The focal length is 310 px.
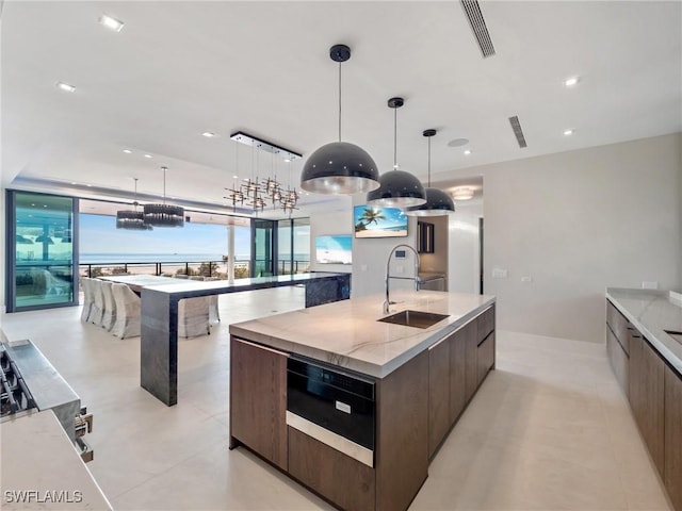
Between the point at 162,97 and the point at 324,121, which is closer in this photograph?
the point at 162,97

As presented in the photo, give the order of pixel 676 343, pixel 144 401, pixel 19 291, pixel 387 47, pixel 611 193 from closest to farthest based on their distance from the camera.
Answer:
pixel 676 343 < pixel 387 47 < pixel 144 401 < pixel 611 193 < pixel 19 291

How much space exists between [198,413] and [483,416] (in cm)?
242

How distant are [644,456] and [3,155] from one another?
807 cm

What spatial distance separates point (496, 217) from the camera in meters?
5.14

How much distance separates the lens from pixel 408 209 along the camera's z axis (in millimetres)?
3529

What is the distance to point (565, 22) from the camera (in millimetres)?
2072

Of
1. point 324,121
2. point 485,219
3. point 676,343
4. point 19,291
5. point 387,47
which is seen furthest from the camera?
point 19,291

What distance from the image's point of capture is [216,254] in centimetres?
1903

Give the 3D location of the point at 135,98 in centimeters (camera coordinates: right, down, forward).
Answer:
(-200, -153, 303)

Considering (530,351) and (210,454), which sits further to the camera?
(530,351)

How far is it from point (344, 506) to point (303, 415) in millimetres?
469

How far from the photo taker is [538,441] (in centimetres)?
227

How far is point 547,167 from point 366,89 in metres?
3.44

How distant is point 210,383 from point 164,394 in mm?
497

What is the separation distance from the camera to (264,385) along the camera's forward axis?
1.90 meters

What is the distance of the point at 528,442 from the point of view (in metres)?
2.26

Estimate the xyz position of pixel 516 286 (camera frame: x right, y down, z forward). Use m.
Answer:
(2.80, 0.50, 4.96)

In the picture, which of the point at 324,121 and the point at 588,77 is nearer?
the point at 588,77

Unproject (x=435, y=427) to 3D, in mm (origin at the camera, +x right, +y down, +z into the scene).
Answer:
(613, 1119, 2021)

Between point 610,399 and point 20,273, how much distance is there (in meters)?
10.6

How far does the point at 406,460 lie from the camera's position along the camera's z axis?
1.64 metres

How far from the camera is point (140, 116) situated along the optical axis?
3.43 meters
